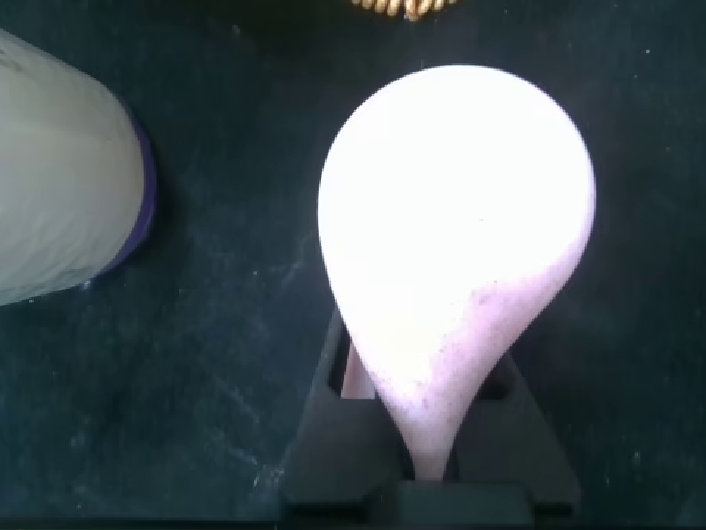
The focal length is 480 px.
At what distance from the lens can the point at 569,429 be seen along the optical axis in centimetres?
13.2

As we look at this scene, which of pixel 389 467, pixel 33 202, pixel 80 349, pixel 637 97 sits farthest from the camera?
pixel 80 349

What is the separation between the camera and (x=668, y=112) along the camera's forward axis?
0.117 meters

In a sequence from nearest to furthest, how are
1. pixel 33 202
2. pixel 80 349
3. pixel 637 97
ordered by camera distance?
pixel 33 202, pixel 637 97, pixel 80 349

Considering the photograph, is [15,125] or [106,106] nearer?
[15,125]

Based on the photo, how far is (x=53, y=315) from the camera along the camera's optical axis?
14.7 cm

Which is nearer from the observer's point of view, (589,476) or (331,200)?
(331,200)

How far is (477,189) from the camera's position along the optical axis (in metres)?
0.077

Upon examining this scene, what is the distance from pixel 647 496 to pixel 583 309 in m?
0.059

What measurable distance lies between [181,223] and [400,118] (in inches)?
3.18

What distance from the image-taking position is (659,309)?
124 millimetres

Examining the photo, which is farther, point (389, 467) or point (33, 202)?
point (33, 202)

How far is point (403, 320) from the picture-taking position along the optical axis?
0.077m

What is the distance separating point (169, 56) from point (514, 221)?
0.106 m

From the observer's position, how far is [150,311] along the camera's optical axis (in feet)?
0.468

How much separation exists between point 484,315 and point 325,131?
0.074 meters

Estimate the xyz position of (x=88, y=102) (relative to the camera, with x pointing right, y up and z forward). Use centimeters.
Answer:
(-6.0, 3.7, 11.1)

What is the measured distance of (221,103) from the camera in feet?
0.430

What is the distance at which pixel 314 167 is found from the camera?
5.13 inches

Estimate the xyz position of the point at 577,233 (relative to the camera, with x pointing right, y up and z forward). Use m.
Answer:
(0.037, 0.005, 0.078)

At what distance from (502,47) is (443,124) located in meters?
0.057

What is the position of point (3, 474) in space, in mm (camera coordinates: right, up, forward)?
(-116, -70, 160)

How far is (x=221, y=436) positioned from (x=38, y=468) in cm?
6.6
